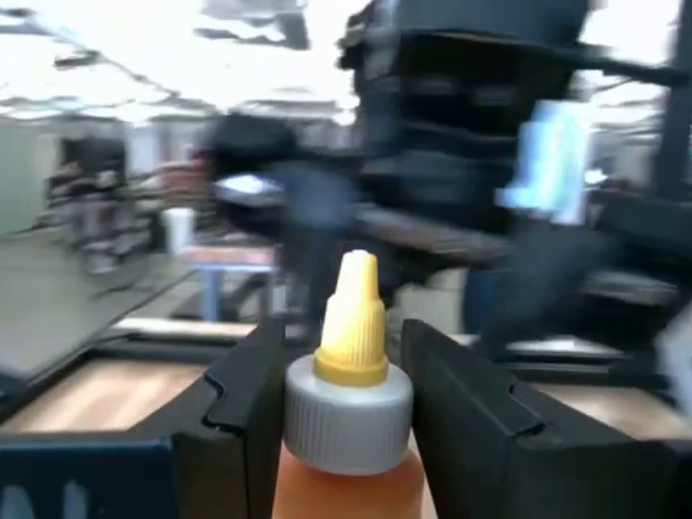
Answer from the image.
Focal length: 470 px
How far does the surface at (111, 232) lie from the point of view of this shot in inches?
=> 185.7 inches
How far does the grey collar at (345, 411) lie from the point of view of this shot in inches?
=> 3.3 inches
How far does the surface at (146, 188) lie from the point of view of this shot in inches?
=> 185.2 inches
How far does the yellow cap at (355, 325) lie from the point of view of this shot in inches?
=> 3.5 inches
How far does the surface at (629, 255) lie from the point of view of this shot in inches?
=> 6.4 inches
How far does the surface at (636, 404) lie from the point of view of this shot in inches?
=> 22.7 inches
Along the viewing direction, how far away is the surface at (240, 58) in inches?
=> 176.3 inches
